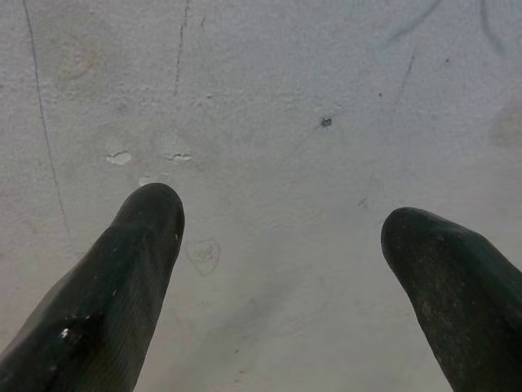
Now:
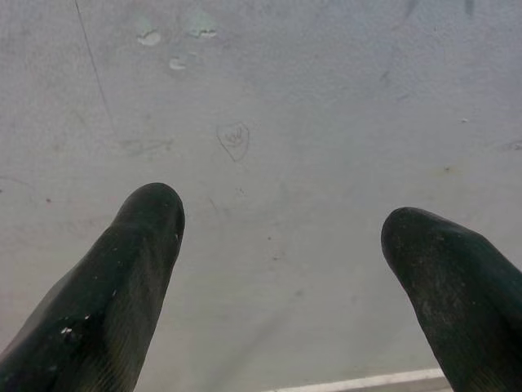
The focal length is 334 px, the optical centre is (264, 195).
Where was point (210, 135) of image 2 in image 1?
hidden
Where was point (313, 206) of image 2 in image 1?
[285, 320]
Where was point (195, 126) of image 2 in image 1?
hidden
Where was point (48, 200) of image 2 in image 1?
out of view
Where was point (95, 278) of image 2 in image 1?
on the gripper
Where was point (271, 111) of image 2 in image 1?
[244, 230]
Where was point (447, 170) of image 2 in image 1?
hidden
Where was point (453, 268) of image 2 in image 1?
on the gripper
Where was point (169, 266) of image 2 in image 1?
on the gripper
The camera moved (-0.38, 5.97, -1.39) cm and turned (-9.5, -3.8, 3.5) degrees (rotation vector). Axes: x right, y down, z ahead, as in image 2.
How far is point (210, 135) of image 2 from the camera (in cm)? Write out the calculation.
In image 1: hidden, so can't triangulate
Depth by eye ≈ 31.5 cm
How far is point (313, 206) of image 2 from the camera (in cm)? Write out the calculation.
In image 1: (285, 320)
Lens distortion: small
Corrected for the turn = (285, 320) rotated by (9.5, 3.8, -3.5) degrees = (312, 259)
Parallax in y = 259 - 206 = 53 px
Pixels from centre = 259 - 195 = 64 px
Depth = (focal length · move down - pixels from centre · move ahead) / parallax = (334 · 5.97 - 64 · (-1.39)) / 53 = (1993.98 - (-88.96)) / 53 = 2082.94 / 53 = 39.3 cm
